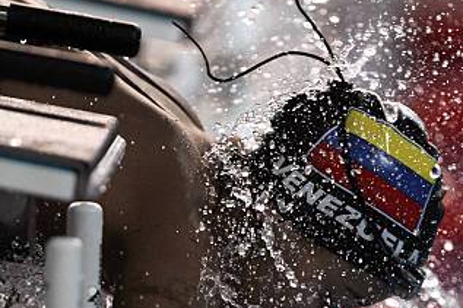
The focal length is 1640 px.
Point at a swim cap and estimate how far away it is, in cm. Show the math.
Pixel: (355, 181)
Edge pixels: (285, 102), (425, 260)
Span in pixels = sqrt((425 - 285)^2 + (260 - 102)^2) = 211 px
Real span ≈ 21.0 cm
Depth = focal length * real span / span in pixels = 1640 * 21.0 / 211 = 163.2 cm
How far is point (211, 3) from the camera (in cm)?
175.2
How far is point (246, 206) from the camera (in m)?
1.667
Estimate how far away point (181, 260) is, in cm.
151.6
